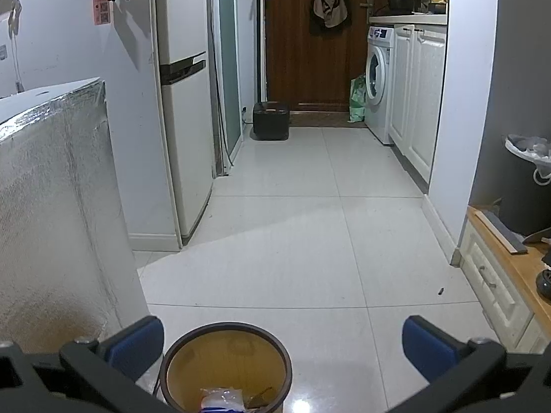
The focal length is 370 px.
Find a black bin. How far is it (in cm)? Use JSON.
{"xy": [271, 116], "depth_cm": 249.2}
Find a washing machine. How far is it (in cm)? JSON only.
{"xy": [382, 37], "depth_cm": 224.1}
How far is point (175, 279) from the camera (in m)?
1.26
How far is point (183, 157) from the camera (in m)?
1.34
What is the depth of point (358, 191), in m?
1.87
